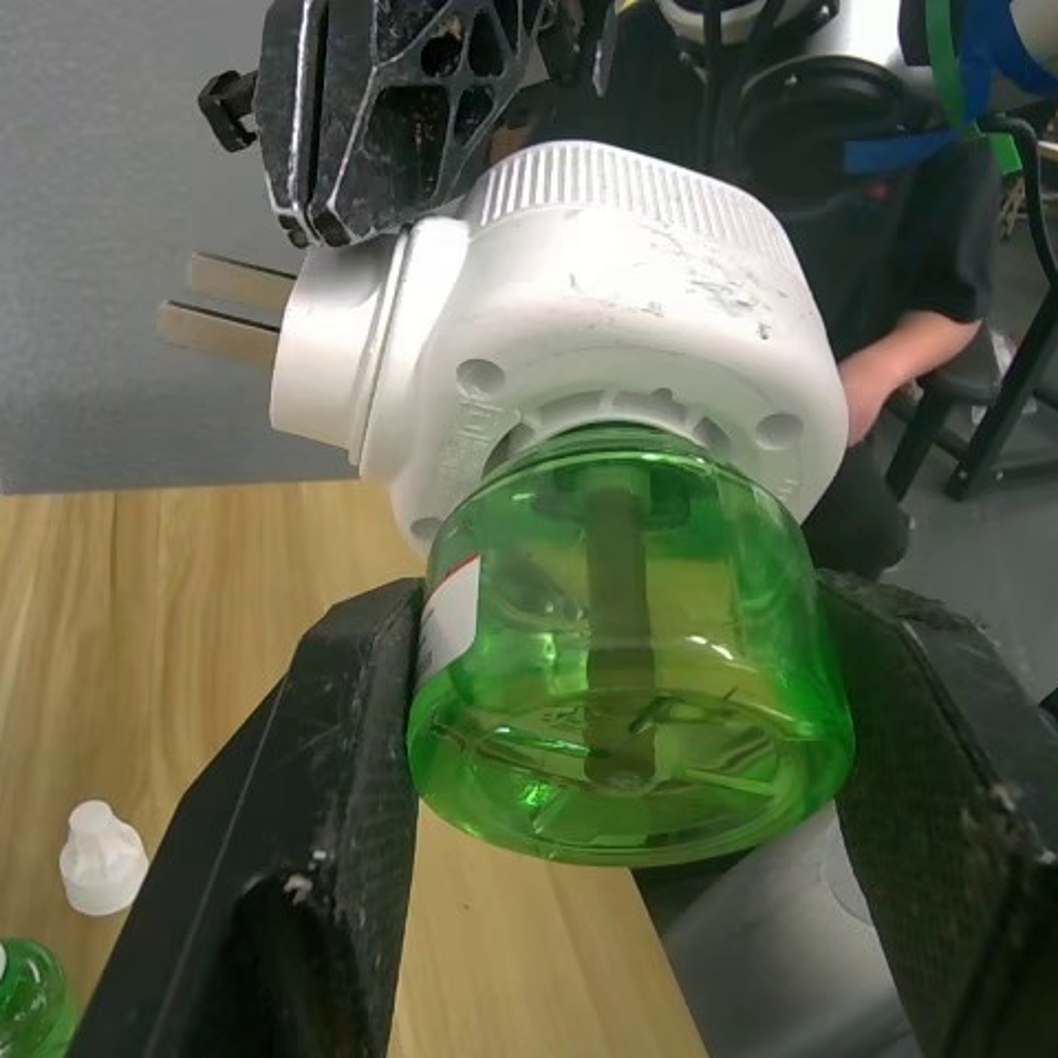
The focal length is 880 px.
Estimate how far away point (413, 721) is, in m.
0.078
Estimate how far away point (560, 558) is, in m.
0.079
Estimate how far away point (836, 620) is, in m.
0.083
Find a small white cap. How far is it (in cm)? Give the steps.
Position in the image: (102, 856)
Endpoints: (89, 914), (115, 816)
Apparent size = sqrt((115 - 89)^2 + (914 - 816)^2) = 101 px
Physical size ≈ 3.6 cm
Depth = focal length * physical size / apparent size = 880 * 3.6 / 101 = 31.4 cm
